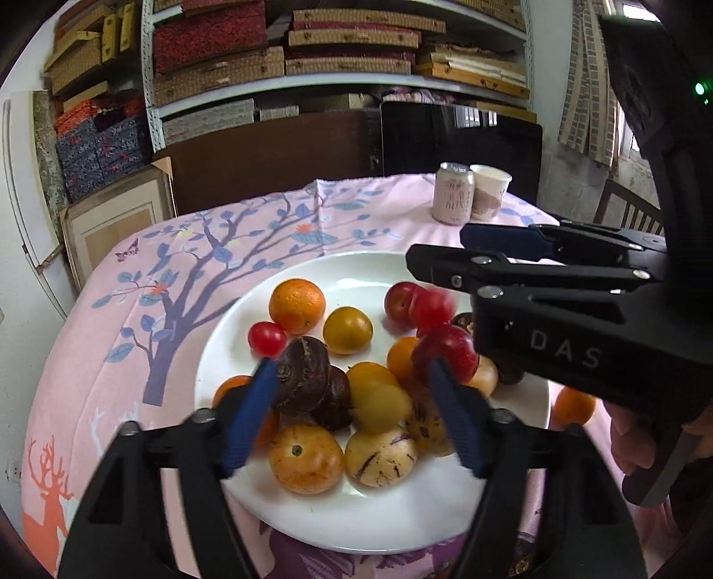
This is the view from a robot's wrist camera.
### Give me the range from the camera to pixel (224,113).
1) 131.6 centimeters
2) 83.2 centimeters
2)

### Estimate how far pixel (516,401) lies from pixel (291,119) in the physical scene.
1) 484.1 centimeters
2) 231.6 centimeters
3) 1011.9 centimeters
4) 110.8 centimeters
4)

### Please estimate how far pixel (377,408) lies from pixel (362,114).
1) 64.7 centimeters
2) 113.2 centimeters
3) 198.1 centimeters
2)

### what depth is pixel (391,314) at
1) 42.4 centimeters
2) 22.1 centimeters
2)

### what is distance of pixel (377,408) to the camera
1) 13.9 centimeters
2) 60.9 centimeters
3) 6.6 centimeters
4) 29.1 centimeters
1)

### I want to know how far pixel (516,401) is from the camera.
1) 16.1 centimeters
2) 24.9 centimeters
1)

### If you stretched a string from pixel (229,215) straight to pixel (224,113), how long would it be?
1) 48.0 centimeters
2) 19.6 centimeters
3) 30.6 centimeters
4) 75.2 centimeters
4)

